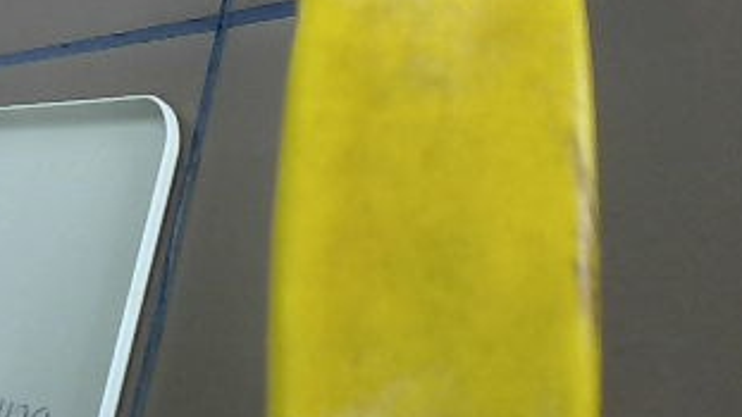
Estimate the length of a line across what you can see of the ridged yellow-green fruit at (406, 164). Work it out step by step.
Physical size ≈ 3.5 cm
Edge pixels: (282, 164), (592, 164)
Apparent size = 592 - 282 = 310 px
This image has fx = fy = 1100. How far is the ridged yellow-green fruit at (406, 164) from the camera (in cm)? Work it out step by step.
Distance from the camera = focal length × physical size / apparent size = 1100 × 3.5 / 310 = 12.4 cm
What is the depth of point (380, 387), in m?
0.114
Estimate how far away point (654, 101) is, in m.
0.422
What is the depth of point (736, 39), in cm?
40.8
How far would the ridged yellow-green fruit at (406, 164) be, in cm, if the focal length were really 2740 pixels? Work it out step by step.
Distance from the camera = focal length × physical size / apparent size = 2740 × 3.5 / 310 = 30.9 cm
